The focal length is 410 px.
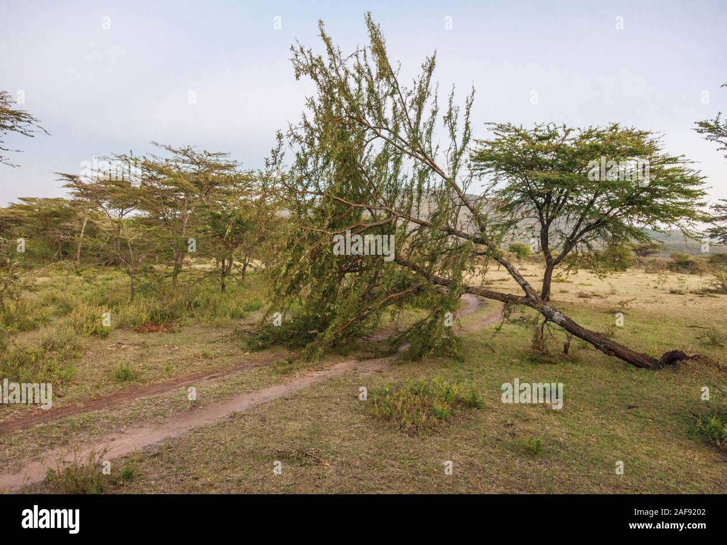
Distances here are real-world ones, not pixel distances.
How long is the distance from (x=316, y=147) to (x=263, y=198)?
163cm

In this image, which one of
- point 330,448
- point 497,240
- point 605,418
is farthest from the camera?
point 497,240

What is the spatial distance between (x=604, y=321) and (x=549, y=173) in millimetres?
5949

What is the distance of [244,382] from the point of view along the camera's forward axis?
7.63 meters

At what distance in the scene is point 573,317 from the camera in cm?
1500

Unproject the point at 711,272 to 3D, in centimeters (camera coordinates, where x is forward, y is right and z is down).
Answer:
(3217, 2765, 2)

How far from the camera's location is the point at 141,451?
4.90 metres

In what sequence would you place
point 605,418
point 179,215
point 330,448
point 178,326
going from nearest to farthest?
point 330,448 → point 605,418 → point 178,326 → point 179,215

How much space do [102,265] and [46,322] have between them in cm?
1204

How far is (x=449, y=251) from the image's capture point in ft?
31.6

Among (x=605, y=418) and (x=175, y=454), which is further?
(x=605, y=418)

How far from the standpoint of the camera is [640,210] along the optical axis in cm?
1591

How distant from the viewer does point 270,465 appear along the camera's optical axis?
4528 mm

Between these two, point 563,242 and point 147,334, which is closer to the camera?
point 147,334

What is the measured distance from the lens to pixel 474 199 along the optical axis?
10170mm

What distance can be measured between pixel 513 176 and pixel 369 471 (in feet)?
52.0

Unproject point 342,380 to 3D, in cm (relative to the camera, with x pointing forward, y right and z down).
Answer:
(781, -41, 208)

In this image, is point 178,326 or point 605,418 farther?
point 178,326

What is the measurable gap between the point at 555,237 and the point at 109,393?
60.3 feet

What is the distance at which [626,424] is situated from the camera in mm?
5795

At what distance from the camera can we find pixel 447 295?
29.8 ft

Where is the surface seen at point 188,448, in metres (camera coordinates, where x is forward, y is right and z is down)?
(4.95, -2.14, 2.15)

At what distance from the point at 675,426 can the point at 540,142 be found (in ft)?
46.2
